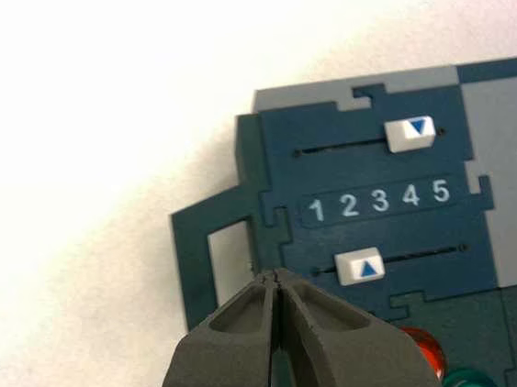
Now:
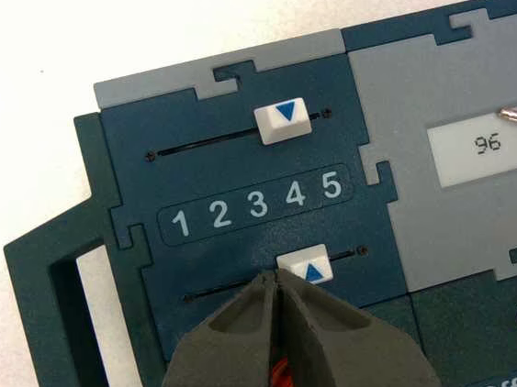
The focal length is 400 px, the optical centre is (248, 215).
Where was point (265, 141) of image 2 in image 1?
[393, 149]
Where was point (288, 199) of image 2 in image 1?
[405, 199]
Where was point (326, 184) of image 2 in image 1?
[437, 190]
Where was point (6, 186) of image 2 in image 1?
[127, 173]
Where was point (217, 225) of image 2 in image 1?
[346, 214]
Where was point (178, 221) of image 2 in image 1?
[315, 208]
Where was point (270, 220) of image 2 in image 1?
[389, 215]
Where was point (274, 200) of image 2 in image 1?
[393, 198]
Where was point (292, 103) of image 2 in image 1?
[423, 120]
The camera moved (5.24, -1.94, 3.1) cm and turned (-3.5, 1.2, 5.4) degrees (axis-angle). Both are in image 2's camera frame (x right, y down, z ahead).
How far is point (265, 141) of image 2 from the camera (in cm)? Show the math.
Match in image 1: (393, 149)
Lens distortion: small
With the camera's turn undone = (393, 149) rotated by (3.5, -1.2, -5.4) degrees = (377, 111)
Parallax in x = 377 - 265 = 112 px
Pixels from centre = 377 - 248 = 129 px
Depth = (focal length * move right - pixels from centre * move ahead) / parallax = (400 * 5.24 - 129 * 3.1) / 112 = (2096 - 399.9) / 112 = 1696.1 / 112 = 15.1 cm
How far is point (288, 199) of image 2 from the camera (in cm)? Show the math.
Match in image 1: (405, 199)
Lens distortion: small
With the camera's turn undone = (405, 199) rotated by (3.5, -1.2, -5.4) degrees = (393, 160)
Parallax in x = 393 - 288 = 105 px
Pixels from centre = 393 - 248 = 145 px
Depth = (focal length * move right - pixels from centre * move ahead) / parallax = (400 * 5.24 - 145 * 3.1) / 105 = (2096 - 449.5) / 105 = 1646.5 / 105 = 15.7 cm
